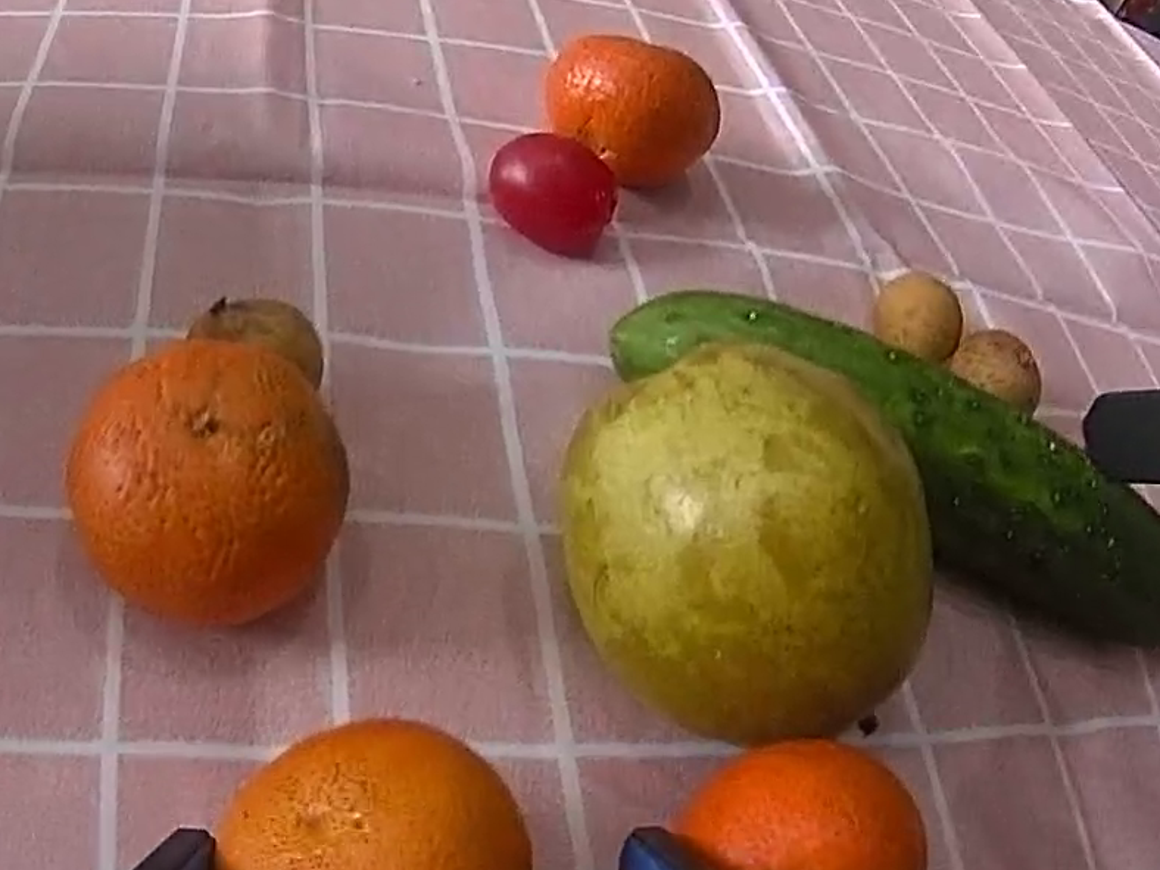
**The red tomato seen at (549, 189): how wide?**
33 millimetres.

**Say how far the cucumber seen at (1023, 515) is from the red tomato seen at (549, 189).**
132 millimetres.

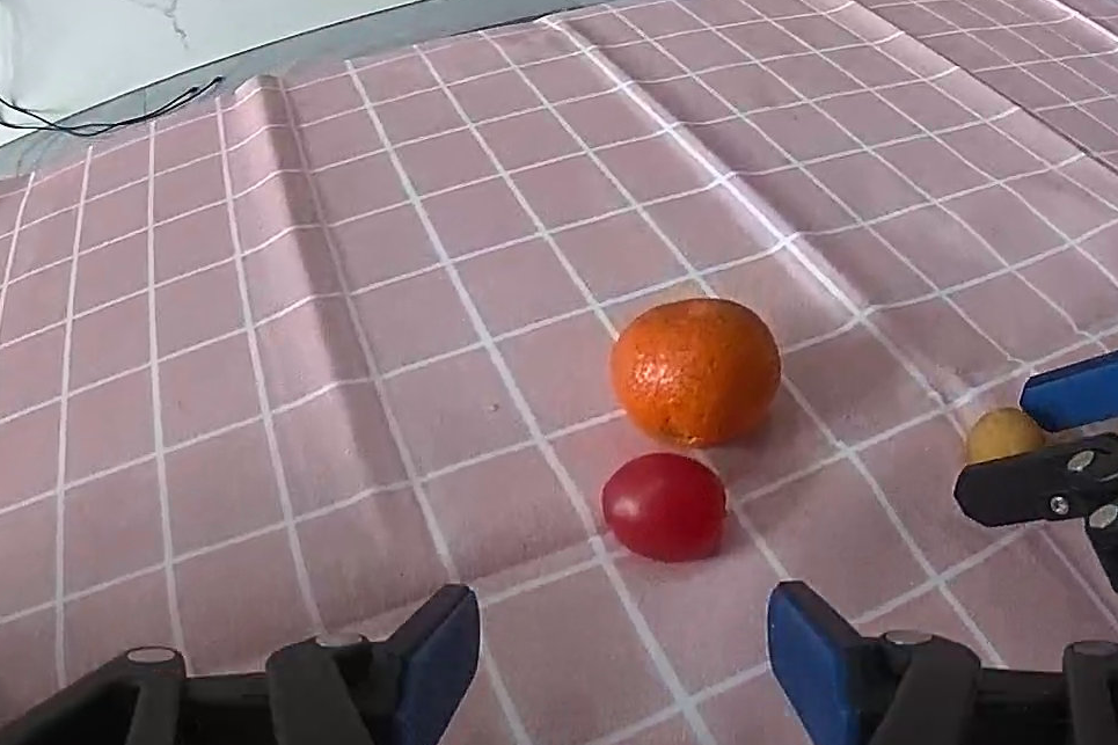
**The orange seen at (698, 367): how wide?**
46 millimetres.

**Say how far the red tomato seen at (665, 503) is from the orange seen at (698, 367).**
37 millimetres.

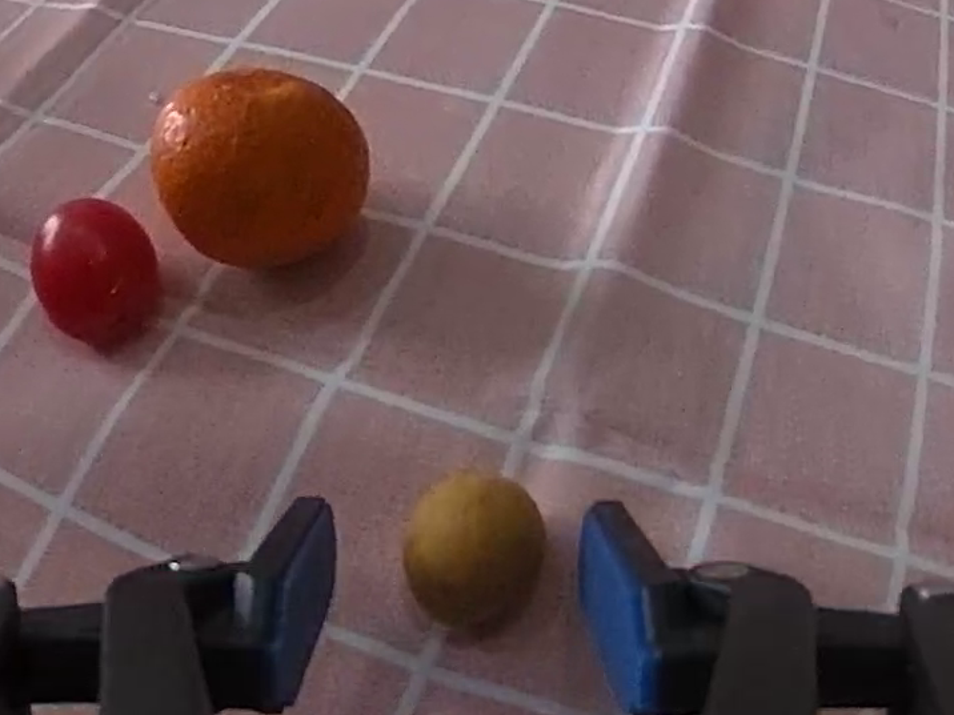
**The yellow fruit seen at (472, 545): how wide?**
23 millimetres.

